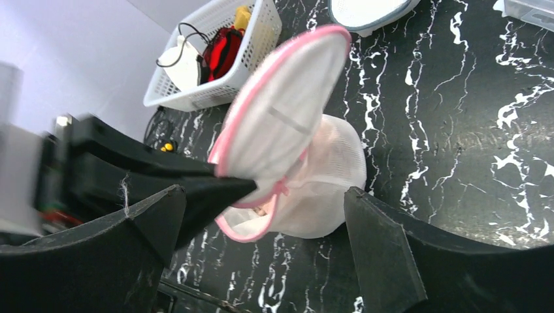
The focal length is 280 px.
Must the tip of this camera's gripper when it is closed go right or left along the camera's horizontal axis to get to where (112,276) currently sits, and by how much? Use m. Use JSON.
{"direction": "left", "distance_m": 0.041}

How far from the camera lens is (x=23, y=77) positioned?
2.183 feet

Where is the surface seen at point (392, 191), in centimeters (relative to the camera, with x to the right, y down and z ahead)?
(13.7, 3.8, 33.6)

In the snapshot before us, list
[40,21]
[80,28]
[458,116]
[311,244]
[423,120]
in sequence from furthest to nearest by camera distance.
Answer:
[80,28]
[40,21]
[311,244]
[423,120]
[458,116]

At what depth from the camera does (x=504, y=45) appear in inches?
12.56

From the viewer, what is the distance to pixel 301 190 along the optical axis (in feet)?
0.919

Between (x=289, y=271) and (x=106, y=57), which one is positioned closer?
(x=289, y=271)

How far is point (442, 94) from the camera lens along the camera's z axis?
0.343 meters

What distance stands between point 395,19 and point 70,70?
79.0cm

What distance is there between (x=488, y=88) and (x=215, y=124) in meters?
0.502

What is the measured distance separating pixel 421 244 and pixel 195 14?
2.527ft

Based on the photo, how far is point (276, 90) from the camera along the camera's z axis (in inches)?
6.84

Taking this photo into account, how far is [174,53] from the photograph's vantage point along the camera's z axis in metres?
0.658

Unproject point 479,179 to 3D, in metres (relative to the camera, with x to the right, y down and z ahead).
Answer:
(0.206, 0.021, 0.286)

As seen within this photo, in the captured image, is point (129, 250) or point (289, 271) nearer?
point (129, 250)

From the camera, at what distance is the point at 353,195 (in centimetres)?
13.2

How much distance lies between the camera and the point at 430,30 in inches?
15.22

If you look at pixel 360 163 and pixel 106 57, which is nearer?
pixel 360 163

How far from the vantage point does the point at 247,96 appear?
0.173m

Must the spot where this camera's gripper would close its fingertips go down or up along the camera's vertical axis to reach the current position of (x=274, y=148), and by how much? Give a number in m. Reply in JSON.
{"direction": "up", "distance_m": 0.026}

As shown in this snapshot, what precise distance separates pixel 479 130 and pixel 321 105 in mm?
206

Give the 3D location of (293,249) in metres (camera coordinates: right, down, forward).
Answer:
(0.021, 0.125, 0.391)

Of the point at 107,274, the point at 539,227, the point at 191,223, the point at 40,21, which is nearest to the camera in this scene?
the point at 107,274

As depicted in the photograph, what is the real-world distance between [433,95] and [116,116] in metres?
0.810

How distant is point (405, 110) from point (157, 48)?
849 millimetres

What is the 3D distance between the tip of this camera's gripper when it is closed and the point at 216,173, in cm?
6.4

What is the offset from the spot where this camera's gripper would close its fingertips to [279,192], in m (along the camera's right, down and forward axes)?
(0.009, 0.012, 0.104)
